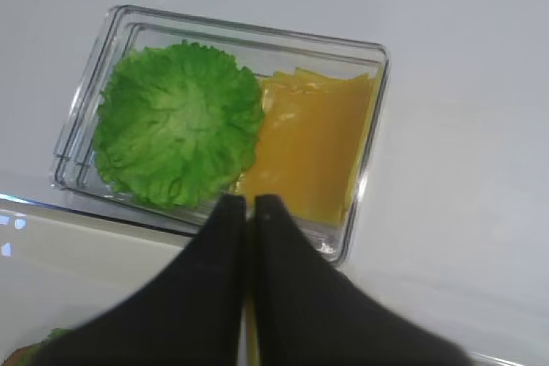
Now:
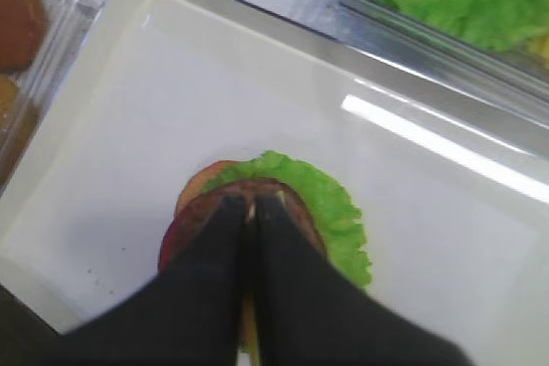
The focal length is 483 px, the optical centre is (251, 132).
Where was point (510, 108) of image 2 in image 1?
hidden
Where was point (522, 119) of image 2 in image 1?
hidden
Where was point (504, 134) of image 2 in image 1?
hidden
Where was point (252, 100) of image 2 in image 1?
[44, 280]
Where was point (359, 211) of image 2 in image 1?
hidden
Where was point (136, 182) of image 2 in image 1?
out of view
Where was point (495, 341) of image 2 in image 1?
out of view
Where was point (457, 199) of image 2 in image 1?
hidden
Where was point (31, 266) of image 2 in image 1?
out of view
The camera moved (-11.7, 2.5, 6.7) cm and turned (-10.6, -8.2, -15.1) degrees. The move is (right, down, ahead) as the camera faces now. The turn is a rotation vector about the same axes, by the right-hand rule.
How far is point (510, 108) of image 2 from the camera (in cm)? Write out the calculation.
In image 1: hidden, so can't triangulate
Depth ~ 26.1 cm
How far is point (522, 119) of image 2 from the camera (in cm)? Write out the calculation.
In image 1: hidden, so can't triangulate
Depth ~ 25.9 cm
